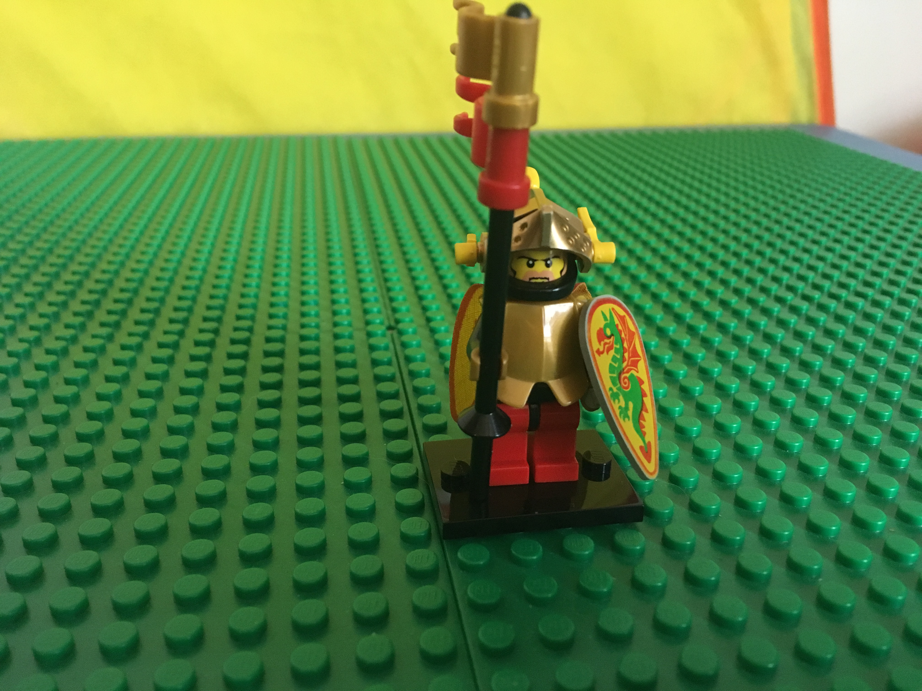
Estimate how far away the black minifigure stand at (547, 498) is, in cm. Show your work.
Opposite edges: (435, 491), (623, 473)
Physical size: about 3.2 cm
Size in pixels = sqrt((623 - 435)^2 + (491 - 473)^2) = 189 px
Focal length: about 770 px
Distance = focal length * physical size / size in pixels = 770 * 3.2 / 189 = 13.0 cm
